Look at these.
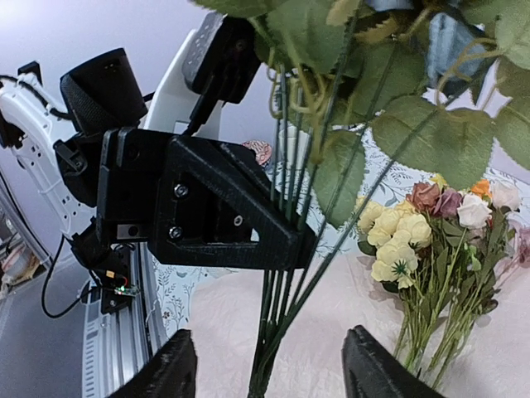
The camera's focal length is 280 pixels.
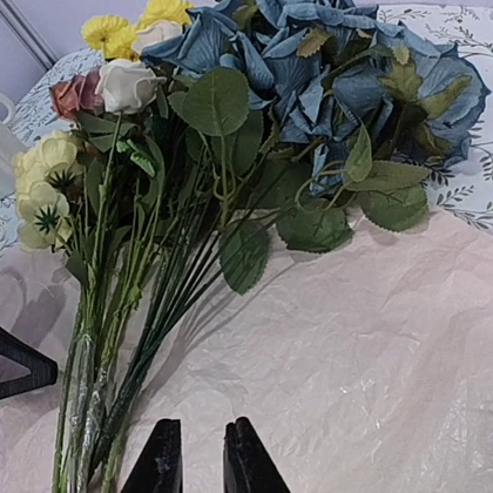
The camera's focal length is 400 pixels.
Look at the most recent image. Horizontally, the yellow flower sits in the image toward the left.
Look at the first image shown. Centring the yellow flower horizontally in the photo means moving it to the left.
